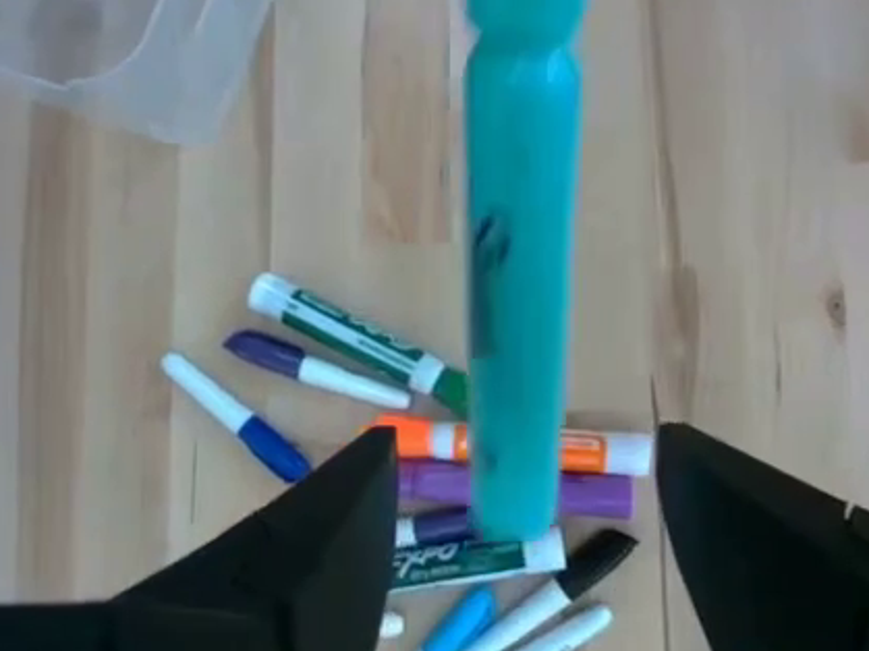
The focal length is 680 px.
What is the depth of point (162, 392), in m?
0.314
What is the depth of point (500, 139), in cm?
8.9
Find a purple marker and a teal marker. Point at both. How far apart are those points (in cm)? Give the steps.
Purple marker: pixel (272, 353), depth ≈ 30.3 cm
Teal marker: pixel (527, 9), depth ≈ 8.0 cm
Offset across the image ≈ 10.8 cm
Depth offset = 30.3 - 8.0 = 22.3 cm
Distance = sqrt(offset across the image^2 + depth offset^2) = sqrt(10.8^2 + 22.3^2) = 24.8 cm
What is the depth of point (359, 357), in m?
0.298
